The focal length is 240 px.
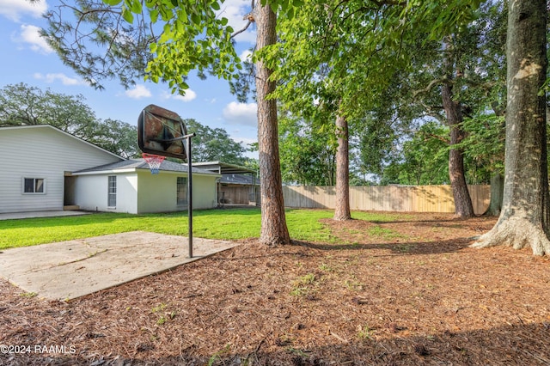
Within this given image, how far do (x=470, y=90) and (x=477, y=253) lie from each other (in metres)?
5.67

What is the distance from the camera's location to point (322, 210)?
44.4 ft

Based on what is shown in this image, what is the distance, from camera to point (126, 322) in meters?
1.98

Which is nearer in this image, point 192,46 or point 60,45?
point 192,46

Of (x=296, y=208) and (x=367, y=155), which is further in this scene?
(x=296, y=208)

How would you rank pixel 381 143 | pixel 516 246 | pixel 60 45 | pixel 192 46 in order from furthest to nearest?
1. pixel 381 143
2. pixel 60 45
3. pixel 516 246
4. pixel 192 46

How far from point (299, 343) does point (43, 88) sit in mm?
27702

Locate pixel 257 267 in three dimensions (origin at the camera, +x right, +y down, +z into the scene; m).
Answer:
(-0.25, 1.18, 3.29)

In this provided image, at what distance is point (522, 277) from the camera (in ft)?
9.48

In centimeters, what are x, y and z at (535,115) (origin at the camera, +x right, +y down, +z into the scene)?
(427, -110, 386)

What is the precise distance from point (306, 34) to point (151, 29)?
2952mm

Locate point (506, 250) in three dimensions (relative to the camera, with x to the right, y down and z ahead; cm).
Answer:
(384, 112, 391)

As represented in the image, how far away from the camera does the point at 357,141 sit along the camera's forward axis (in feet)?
56.2

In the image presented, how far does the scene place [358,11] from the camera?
395 centimetres

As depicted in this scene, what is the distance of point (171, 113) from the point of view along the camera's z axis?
167 inches

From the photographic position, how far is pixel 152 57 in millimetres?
5477

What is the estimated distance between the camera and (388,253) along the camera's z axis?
4.13 meters

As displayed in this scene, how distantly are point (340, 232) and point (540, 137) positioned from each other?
407 centimetres

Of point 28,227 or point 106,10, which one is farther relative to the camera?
point 28,227

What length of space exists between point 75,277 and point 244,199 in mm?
19503

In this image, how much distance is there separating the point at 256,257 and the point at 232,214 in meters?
7.51

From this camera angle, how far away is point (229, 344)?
1685mm

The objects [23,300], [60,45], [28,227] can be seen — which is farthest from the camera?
[28,227]
